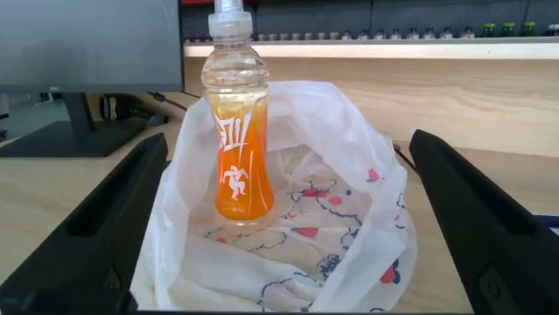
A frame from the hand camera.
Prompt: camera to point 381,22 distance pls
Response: Depth: 72.4 inches.

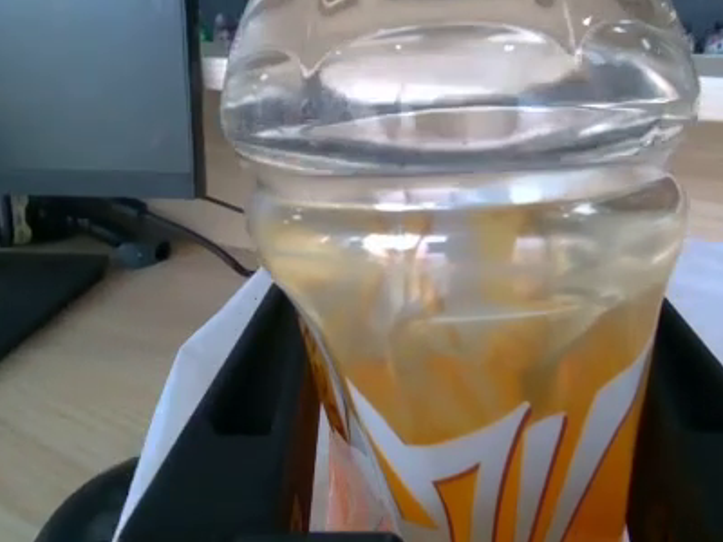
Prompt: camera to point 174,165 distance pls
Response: Depth: 14.7 inches.

